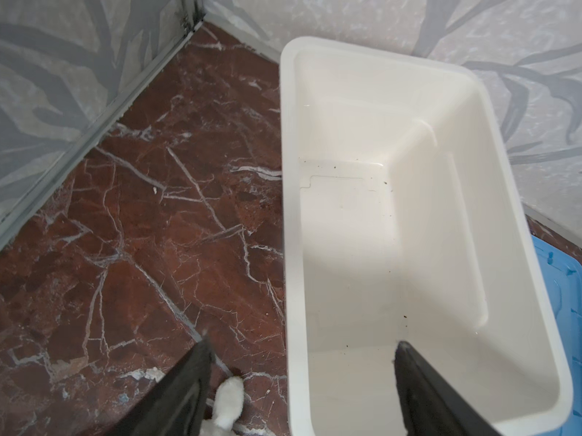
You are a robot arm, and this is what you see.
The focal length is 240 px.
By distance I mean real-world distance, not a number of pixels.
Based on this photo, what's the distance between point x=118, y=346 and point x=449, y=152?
approx. 448 millimetres
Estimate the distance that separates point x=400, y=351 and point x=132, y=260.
approx. 330 millimetres
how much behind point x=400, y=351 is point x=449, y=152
approx. 208 millimetres
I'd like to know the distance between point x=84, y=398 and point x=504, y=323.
approx. 440 millimetres
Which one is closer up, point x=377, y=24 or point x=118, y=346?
point x=118, y=346
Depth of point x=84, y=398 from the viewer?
approx. 274 millimetres
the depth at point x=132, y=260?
approx. 316 millimetres
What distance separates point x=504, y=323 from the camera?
approx. 230 millimetres
